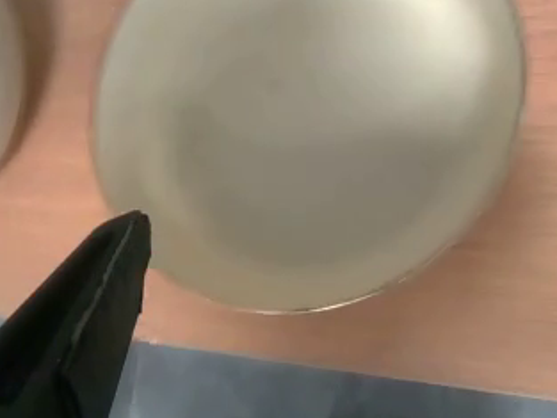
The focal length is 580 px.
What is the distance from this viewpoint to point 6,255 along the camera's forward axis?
28.2 cm

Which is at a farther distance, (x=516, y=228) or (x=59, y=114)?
(x=59, y=114)

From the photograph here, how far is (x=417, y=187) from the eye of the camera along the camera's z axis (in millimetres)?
209

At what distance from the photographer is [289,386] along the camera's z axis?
3.163ft

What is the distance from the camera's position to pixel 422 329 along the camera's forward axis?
20.3 centimetres

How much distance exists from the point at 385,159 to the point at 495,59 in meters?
0.051

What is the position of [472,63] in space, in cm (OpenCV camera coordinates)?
(6.9, -5.2, 20.3)

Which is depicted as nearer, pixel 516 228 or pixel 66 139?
pixel 516 228

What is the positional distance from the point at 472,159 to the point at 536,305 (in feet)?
0.182

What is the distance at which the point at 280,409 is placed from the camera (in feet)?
3.156

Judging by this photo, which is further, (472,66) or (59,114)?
(59,114)

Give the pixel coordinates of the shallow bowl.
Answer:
(306,114)

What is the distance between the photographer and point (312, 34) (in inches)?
9.04

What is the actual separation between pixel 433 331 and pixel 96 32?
203mm

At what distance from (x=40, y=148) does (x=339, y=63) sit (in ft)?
0.488

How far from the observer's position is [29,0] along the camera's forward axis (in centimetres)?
29.7

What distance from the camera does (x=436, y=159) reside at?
0.208 m

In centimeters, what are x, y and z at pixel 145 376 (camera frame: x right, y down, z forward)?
(-23.8, 30.2, 104.7)
